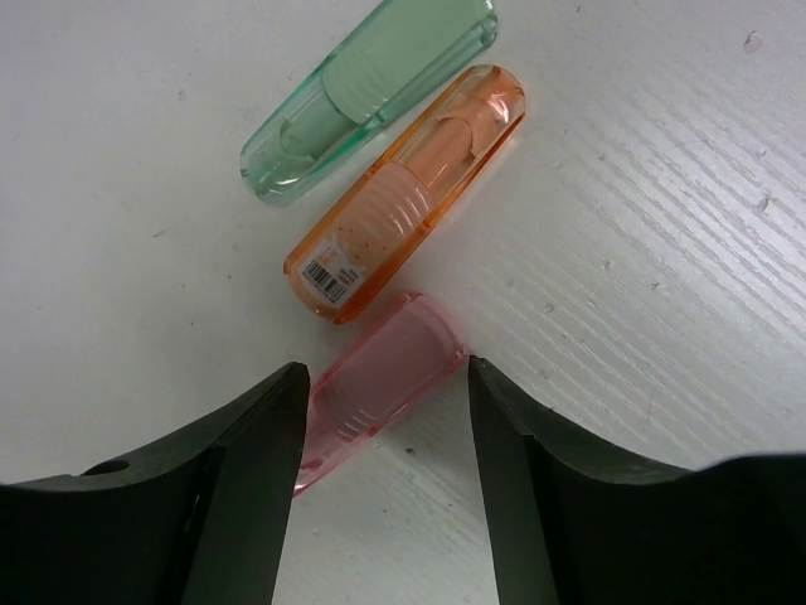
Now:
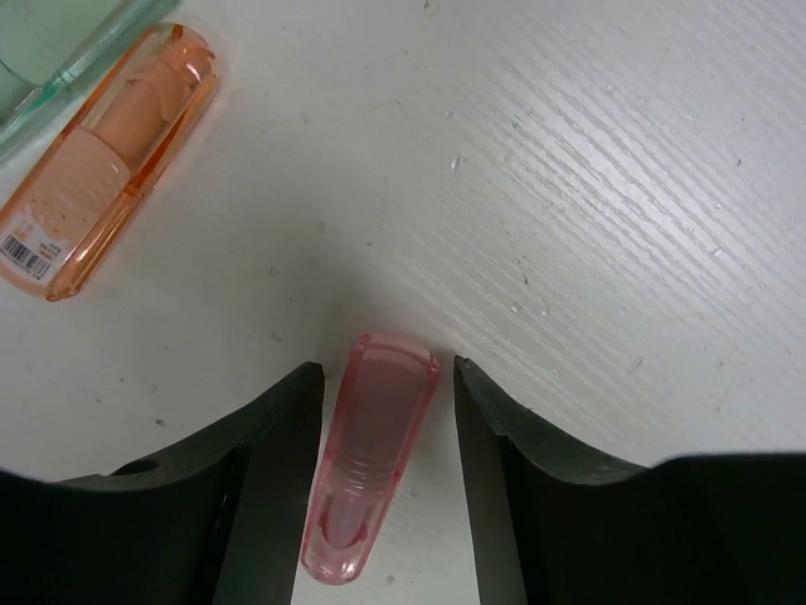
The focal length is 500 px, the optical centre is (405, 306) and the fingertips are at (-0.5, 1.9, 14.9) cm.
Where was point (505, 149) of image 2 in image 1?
out of view
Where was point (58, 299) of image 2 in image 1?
[342, 322]
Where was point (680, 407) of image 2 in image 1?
out of view
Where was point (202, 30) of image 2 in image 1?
[509, 71]
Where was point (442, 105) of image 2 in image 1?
[756, 143]
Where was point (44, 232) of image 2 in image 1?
[346, 258]
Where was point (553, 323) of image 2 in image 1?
out of view
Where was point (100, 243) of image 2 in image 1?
[389, 270]
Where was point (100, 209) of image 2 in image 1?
[401, 239]
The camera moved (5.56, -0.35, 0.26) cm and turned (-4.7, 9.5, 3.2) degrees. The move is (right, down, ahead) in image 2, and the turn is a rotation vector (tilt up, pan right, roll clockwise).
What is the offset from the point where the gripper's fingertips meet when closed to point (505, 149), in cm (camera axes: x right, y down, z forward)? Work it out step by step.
Match in image 1: out of view, so can't triangulate
Depth by eye ≈ 13.5 cm
Right of the camera = (x - centre x) * depth / focal length = (505 - 405) * 13.5 / 500 = 2.7 cm
Down from the camera = (y - centre y) * depth / focal length = (149 - 306) * 13.5 / 500 = -4.2 cm
From the fingertips = (right, down, depth) - fingertips = (2.7, -4.2, 13.5) - (-0.5, 1.9, 14.9) = (3.2, -6.1, -1.4) cm
Would the fingertips close on that exact spot? no
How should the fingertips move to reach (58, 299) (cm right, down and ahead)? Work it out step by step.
Match in image 1: (342, 322)
Lens distortion: small
With the camera's turn undone = (342, 322) rotated by (4.7, -9.5, -3.2) degrees = (255, 287)
Shift in x = 255 - 58 = 197 px
Pixels from centre = 255 - 405 = -150 px
Depth = (focal length * move right - pixels from centre * move ahead) / shift = (500 * 5.56 - (-150) * 0.26) / 197 = (2780 - (-39)) / 197 = 2819 / 197 = 14.3 cm
Right of the camera ≈ -10.1 cm
Down from the camera ≈ -0.2 cm
From the fingertips = (right, down, depth) - fingertips = (-10.1, -0.2, 14.3) - (-0.5, 1.9, 14.9) = (-9.6, -2.1, -0.6) cm
Would the fingertips close on that exact spot? no
